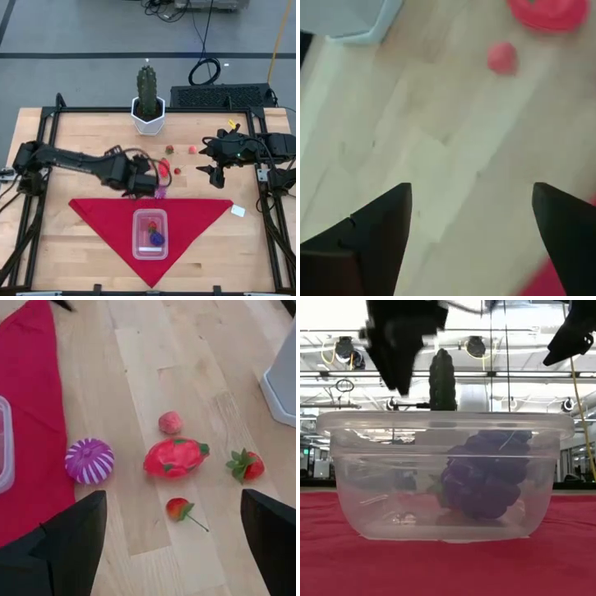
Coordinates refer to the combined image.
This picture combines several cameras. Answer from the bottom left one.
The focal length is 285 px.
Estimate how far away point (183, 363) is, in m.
0.430
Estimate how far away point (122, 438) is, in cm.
37.0
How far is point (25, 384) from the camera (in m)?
0.402
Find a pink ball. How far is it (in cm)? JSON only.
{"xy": [170, 422], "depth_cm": 35.9}
